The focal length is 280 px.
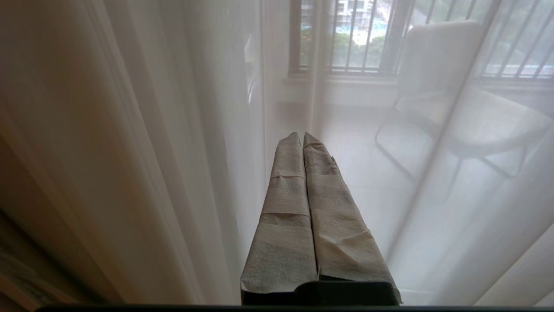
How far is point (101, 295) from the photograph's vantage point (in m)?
0.75
